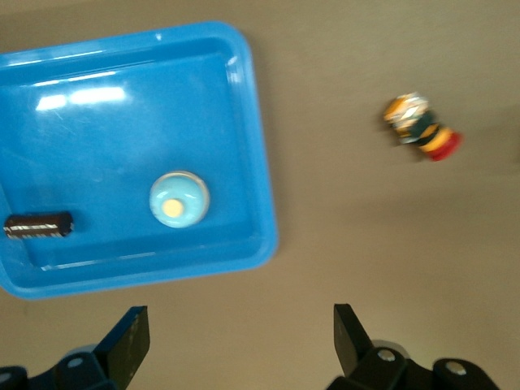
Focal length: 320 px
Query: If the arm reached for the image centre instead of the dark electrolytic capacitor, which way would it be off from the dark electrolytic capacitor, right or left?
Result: right
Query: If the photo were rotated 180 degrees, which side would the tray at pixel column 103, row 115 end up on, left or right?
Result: right
